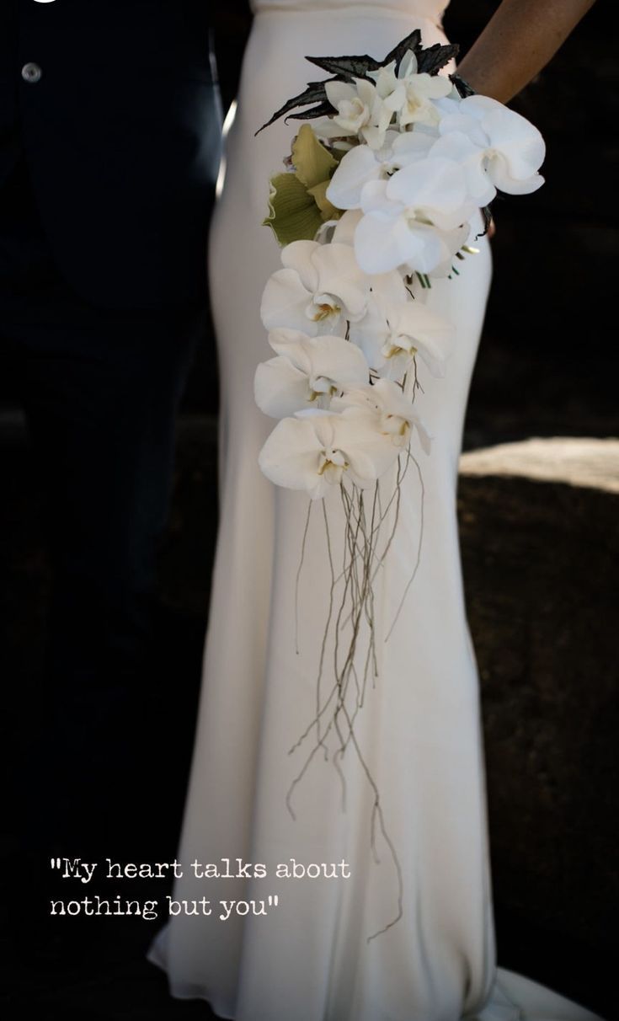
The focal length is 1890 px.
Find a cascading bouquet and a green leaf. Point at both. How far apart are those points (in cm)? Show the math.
Cascading bouquet: at (370, 307), depth ≈ 179.9 cm
Green leaf: at (301, 100), depth ≈ 183.0 cm
Difference in the image plane ≈ 21.4 cm
Depth difference = 183.0 − 179.9 = 3.1 cm
Total distance = √(difference in the image plane² + depth difference²) = √(21.4² + 3.1²) = 21.6 cm
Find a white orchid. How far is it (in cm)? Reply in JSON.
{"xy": [325, 451], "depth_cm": 180.8}
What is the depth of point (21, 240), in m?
2.286
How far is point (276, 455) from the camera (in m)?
1.812
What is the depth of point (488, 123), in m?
1.760
